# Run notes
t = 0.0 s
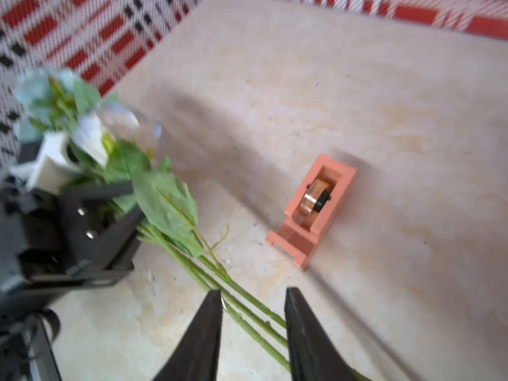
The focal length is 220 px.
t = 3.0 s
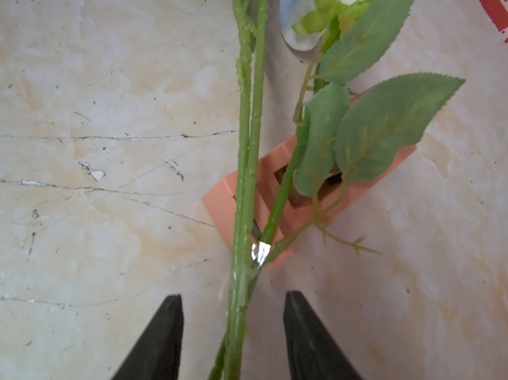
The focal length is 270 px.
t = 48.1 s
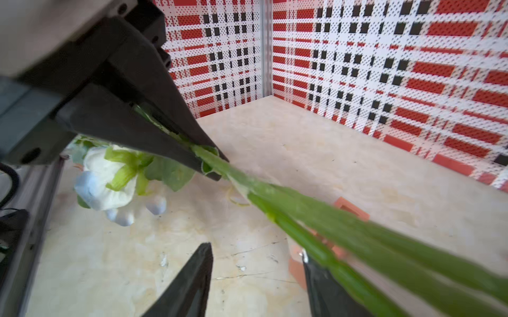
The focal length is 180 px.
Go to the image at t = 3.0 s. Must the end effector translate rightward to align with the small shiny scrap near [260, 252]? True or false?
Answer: true
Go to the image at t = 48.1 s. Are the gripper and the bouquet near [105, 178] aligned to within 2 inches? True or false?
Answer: false
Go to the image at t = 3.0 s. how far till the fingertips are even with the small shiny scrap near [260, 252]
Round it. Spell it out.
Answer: one inch
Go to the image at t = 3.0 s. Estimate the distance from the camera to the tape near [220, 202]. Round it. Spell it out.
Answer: six inches
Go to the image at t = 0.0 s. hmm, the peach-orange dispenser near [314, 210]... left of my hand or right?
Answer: right
